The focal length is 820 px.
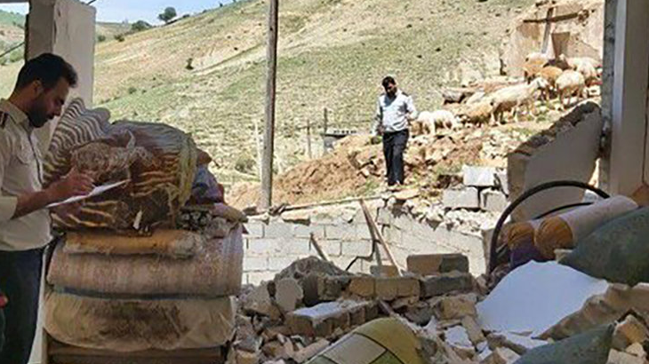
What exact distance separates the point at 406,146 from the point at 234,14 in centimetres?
2208

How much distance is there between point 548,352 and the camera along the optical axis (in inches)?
128

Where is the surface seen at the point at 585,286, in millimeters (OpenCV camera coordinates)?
(1319, 533, 4272)

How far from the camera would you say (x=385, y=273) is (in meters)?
6.23

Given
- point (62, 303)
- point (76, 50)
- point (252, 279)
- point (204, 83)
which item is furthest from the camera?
point (204, 83)

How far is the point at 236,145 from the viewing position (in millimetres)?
17740

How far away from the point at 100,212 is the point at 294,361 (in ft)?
3.92

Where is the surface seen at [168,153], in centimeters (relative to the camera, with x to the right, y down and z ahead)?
(-73, -14, 382)

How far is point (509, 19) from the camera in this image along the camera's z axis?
25.1 meters

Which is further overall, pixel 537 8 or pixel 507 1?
pixel 507 1

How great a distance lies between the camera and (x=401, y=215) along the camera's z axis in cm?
972

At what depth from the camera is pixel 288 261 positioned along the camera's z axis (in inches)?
375

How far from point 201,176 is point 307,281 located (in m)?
1.04

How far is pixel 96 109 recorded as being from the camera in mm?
4000

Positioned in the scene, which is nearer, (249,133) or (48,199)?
(48,199)

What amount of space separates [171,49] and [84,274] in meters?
26.3

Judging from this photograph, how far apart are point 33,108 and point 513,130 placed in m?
10.7

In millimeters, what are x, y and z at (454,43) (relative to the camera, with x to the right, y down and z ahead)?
(3756, -4034, 24400)

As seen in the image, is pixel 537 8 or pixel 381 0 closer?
pixel 537 8

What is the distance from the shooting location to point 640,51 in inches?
251

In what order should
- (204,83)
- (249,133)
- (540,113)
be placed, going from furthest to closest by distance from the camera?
(204,83) > (249,133) > (540,113)

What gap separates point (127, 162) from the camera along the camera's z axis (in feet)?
12.3

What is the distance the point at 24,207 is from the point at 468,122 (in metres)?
11.6
